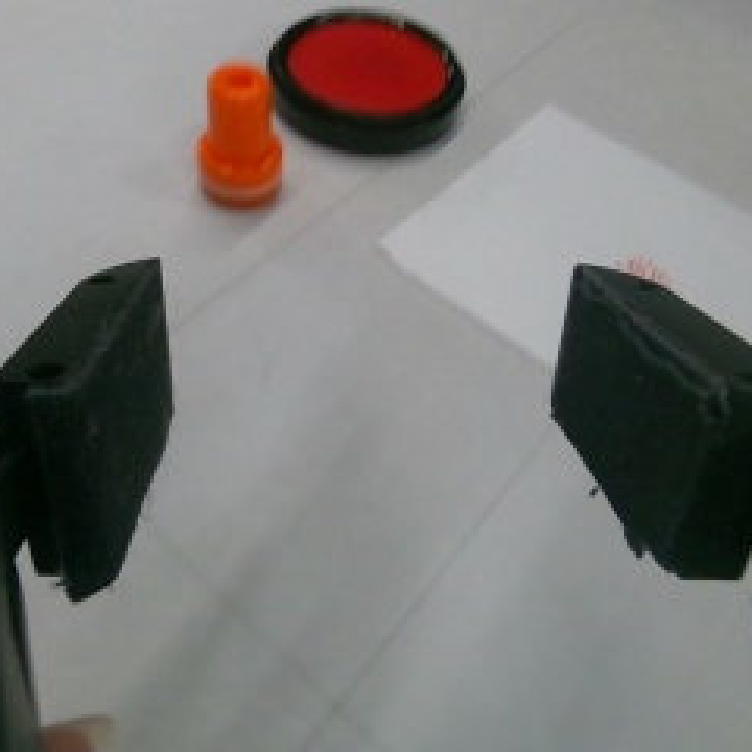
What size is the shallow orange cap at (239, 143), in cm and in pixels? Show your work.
Physical size ≈ 3.8 cm
Edge pixels: (239, 64), (239, 205)
Size in pixels = 205 - 64 = 141 px
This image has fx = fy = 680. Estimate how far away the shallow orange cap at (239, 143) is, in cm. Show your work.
Distance = focal length × physical size / size in pixels = 680 × 3.8 / 141 = 18.3 cm
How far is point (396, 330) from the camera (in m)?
0.182
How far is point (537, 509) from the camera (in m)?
0.156
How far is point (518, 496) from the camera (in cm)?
15.8
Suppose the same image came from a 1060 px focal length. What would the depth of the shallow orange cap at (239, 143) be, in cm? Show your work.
Distance = focal length × physical size / size in pixels = 1060 × 3.8 / 141 = 28.6 cm
